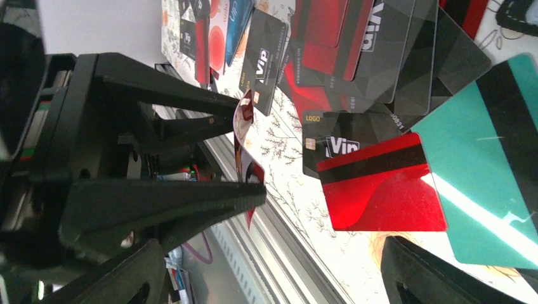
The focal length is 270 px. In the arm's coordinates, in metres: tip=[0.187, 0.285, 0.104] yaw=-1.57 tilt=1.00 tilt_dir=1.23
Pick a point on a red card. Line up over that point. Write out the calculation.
Red card: at (380, 197)
Going straight down, the gripper lands at: (424, 199)
Gap right in the picture ≈ -0.027 m
Gap up in the picture ≈ -0.006 m
Picture right, in the arm's axes = (cos(yaw), sin(yaw)) = (cos(-1.57), sin(-1.57)) = (0.001, -1.000)
Picture up, in the arm's axes = (-sin(yaw), cos(yaw)) = (1.000, 0.001)
Move = gap right × picture right + gap up × picture up = -0.027 × (0.001, -1.000) + (-0.006) × (1.000, 0.001) = (-0.006, 0.027) m
Target = tip + move = (0.187, 0.285) + (-0.006, 0.027) = (0.181, 0.312) m
Distance to move = √((-0.006)² + 0.027²) = 0.028 m
Lined up before the move (within 0.02 m)? 0.028 ≥ 0.02, so no
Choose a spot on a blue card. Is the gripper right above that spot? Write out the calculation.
Blue card: at (236, 12)
Going straight down, the gripper lands at: (424, 199)
Gap right in the picture ≈ -0.210 m
Gap up in the picture ≈ 0.154 m
Picture right, in the arm's axes = (cos(yaw), sin(yaw)) = (cos(-1.57), sin(-1.57)) = (0.001, -1.000)
Picture up, in the arm's axes = (-sin(yaw), cos(yaw)) = (1.000, 0.001)
Move = gap right × picture right + gap up × picture up = -0.210 × (0.001, -1.000) + 0.154 × (1.000, 0.001) = (0.154, 0.210) m
Target = tip + move = (0.187, 0.285) + (0.154, 0.210) = (0.341, 0.495) m
Distance to move = √(0.154² + 0.210²) = 0.260 m
Lined up (within 0.02 m)? 0.260 ≥ 0.02, so no
